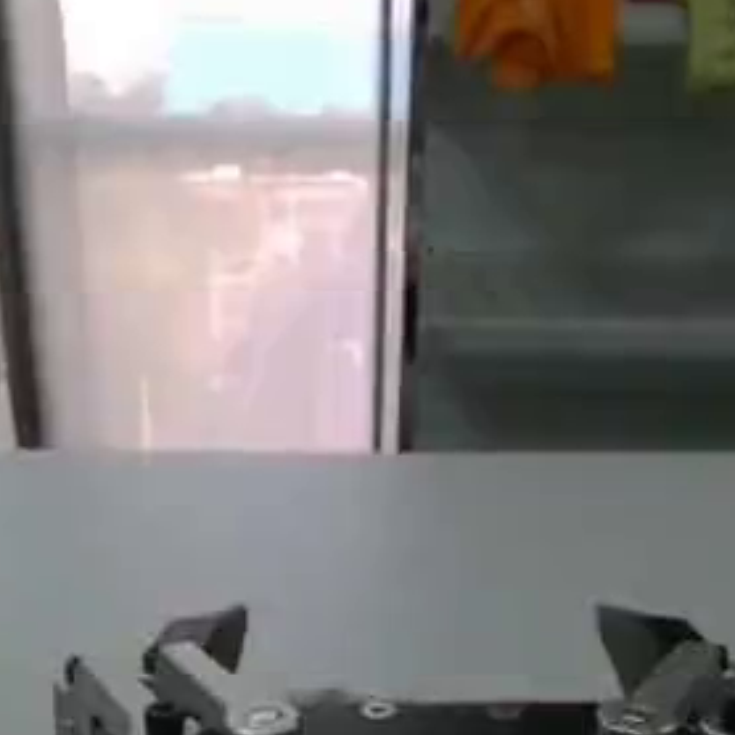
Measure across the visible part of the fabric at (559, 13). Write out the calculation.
Real size ≈ 17.4 cm
Opposite edges: (458, 13), (617, 13)
Size in pixels = 617 - 458 = 159 px
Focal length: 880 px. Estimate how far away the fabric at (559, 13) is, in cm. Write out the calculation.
Depth = focal length * real size / size in pixels = 880 * 17.4 / 159 = 96.3 cm
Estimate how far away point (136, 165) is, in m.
1.579
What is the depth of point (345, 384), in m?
1.691
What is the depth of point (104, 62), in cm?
152.4
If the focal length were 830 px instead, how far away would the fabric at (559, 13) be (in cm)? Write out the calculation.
Depth = focal length * real size / size in pixels = 830 * 17.4 / 159 = 90.8 cm
